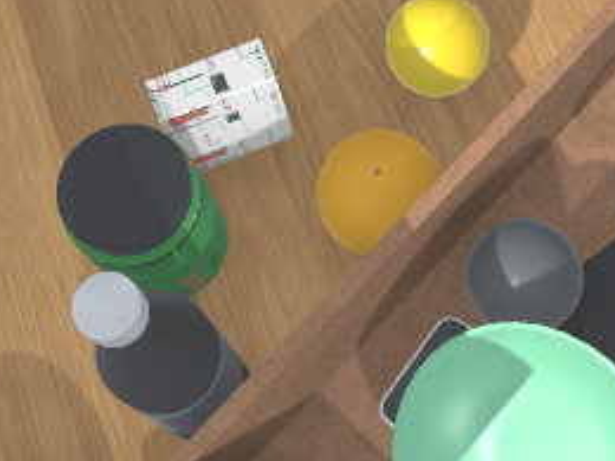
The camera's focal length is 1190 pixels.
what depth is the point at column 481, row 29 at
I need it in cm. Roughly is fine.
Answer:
approx. 73 centimetres
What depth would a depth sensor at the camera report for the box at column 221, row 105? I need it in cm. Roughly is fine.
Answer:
approx. 70 centimetres
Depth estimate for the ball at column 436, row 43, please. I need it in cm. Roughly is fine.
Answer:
approx. 72 centimetres
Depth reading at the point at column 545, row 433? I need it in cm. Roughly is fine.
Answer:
approx. 62 centimetres
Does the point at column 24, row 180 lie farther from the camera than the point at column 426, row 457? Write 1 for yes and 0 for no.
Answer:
1
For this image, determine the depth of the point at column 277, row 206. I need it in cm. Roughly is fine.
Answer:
approx. 76 centimetres
